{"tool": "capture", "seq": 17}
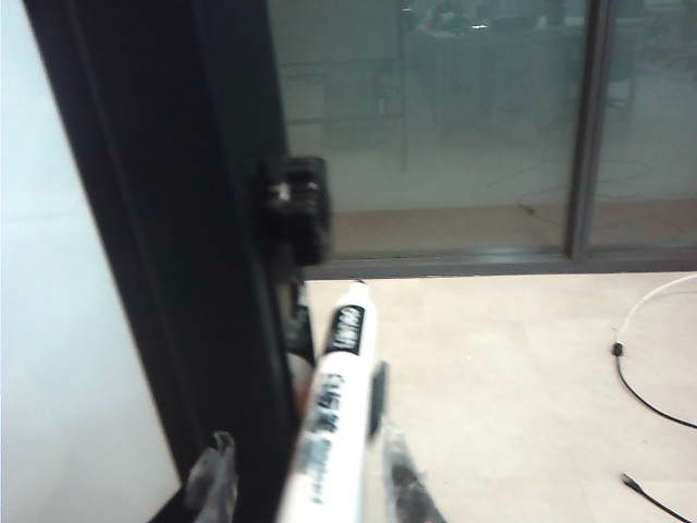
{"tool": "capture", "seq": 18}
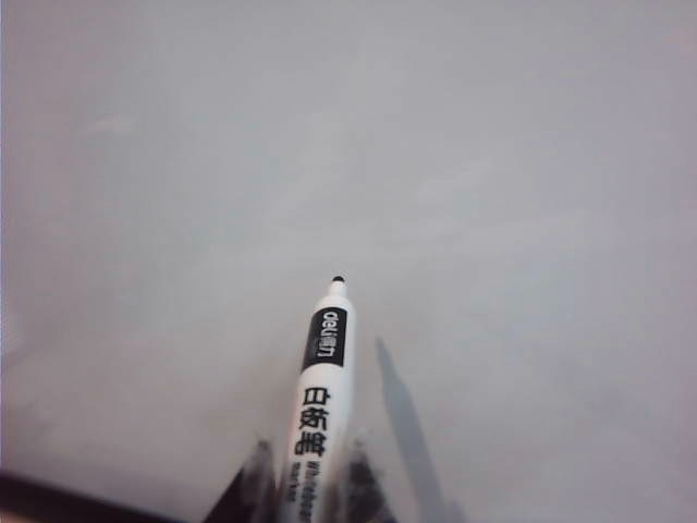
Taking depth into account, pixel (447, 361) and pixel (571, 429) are six centimetres apart.
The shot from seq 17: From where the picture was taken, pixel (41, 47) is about eight centimetres away.
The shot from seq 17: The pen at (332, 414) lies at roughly eleven centimetres from the camera.
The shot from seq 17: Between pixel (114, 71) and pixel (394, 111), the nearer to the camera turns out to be pixel (114, 71).
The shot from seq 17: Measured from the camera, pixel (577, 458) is one hundred eleven centimetres away.
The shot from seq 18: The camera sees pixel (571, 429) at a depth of twenty-three centimetres.
